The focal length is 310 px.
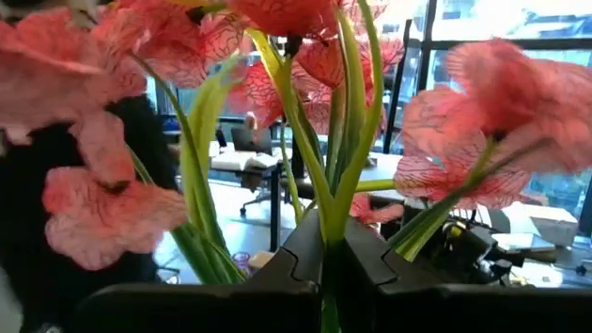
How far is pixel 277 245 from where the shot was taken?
2.41 metres

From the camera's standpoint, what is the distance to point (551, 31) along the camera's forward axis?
8.757 ft

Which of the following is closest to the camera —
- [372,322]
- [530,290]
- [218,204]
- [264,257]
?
[530,290]

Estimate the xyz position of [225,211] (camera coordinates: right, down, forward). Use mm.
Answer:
(-700, 448, 3051)

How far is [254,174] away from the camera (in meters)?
1.98

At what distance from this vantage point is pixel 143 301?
0.114 feet

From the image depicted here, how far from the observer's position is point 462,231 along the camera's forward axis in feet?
1.43

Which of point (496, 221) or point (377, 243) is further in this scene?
point (496, 221)

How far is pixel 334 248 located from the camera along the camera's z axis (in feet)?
0.28

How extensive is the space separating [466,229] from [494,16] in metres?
3.20

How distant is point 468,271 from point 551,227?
3.08 meters

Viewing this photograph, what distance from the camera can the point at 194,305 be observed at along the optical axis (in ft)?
0.11

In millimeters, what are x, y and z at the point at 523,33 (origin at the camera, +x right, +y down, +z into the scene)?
(2085, -1216, 2737)

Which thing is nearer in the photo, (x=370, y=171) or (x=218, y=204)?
(x=370, y=171)

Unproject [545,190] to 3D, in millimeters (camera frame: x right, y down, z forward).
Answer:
(2440, 235, 2903)

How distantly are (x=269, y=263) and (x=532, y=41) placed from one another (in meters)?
3.62

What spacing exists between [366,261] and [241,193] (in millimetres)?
3512

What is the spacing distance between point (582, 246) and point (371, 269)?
3.51m

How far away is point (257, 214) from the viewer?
3008 millimetres

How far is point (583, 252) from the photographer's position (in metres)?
2.44

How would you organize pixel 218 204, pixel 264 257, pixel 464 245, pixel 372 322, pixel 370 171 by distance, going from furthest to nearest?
pixel 218 204, pixel 370 171, pixel 264 257, pixel 464 245, pixel 372 322

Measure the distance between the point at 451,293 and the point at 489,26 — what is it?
356.1cm

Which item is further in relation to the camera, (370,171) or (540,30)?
(540,30)
